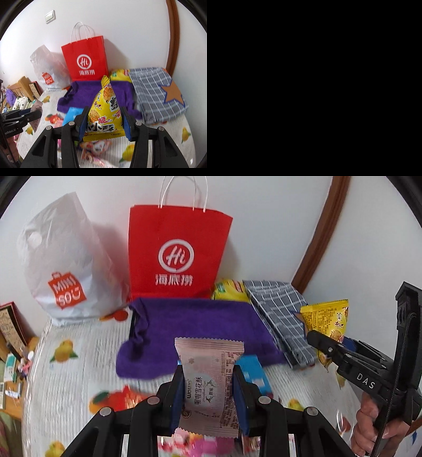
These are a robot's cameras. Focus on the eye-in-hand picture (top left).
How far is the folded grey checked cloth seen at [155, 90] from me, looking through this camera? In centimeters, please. 34.9 centimeters
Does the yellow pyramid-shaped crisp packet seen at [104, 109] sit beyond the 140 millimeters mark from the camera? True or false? False
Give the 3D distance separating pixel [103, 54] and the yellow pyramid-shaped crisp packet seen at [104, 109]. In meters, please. 0.330 meters
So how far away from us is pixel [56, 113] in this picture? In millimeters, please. 336 millimeters
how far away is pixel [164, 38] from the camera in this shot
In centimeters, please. 34.4 centimeters
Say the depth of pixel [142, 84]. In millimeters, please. 381 millimeters
